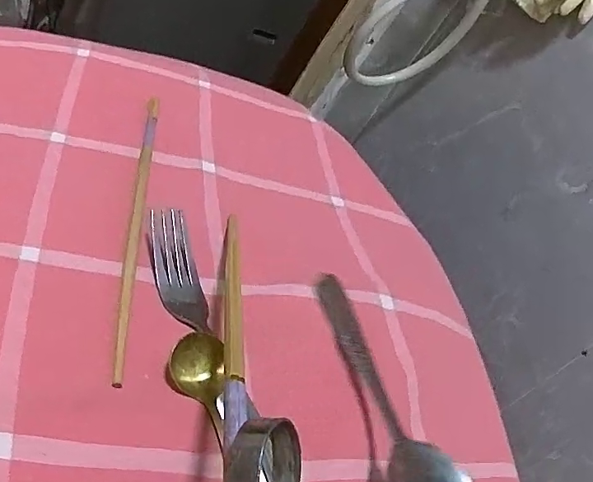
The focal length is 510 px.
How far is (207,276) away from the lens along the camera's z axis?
271mm

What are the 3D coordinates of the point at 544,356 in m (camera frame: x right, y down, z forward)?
(0.350, 0.137, 0.638)

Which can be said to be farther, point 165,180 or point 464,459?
point 165,180

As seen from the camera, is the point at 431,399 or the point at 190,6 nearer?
the point at 431,399

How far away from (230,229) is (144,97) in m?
0.139

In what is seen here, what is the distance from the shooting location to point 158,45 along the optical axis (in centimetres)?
111.9

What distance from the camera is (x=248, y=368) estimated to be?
231 millimetres

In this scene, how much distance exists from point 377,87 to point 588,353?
60.0 cm

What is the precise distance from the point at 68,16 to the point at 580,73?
4.174 feet

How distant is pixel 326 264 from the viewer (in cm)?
32.2

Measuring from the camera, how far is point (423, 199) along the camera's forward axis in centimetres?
87.1

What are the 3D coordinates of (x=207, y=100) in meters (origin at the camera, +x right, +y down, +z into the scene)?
(-0.068, -0.116, 0.398)

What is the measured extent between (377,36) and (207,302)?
76.7cm

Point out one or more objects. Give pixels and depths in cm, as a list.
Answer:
- silver spoon (415, 480): 18.6 cm
- metal peeler (254, 480): 11.8 cm
- gold spoon (197, 365): 20.5 cm
- fork (180, 283): 25.3 cm

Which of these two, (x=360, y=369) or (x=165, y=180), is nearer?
(x=360, y=369)

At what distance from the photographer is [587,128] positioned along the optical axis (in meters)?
0.633

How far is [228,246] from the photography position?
0.292 m

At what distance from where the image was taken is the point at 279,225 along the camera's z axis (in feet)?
1.092
